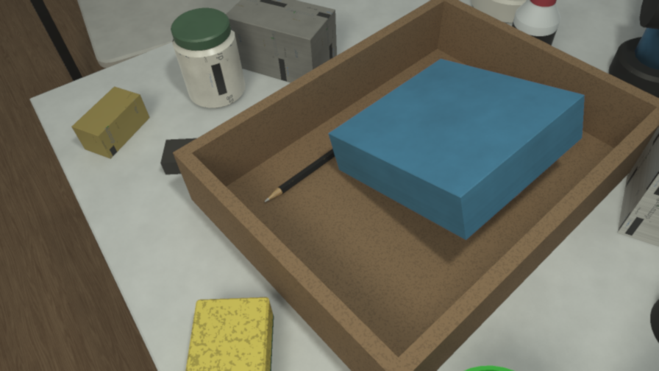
Q1. distance from point x=237, y=316 to the pencil near x=301, y=174, in cm? Leave out the unit.
A1. 18.2

Q2. Please estimate how far the box near x=283, y=37 lies from the jar near x=208, y=57. Measure in cm. Leave out the unit.
A2. 9.6

Q3. What's the depth to the box near x=283, y=37, in cm? Leave out the unit.
A3. 62.3

Q4. Does the camera see point x=219, y=114 from a shorter distance than point x=237, y=316?
A4. No

Q5. What distance separates the jar near x=208, y=57 from the camera, in cm? Leave out the unit.
A5. 58.7

Q6. I'd like the distance from the camera to the pencil near x=301, y=174. Measure in cm. Leave out the unit.
A6. 56.1

Q7. What distance separates point x=92, y=101 from the camera, in cm? Leave out the unit.
A7. 66.9

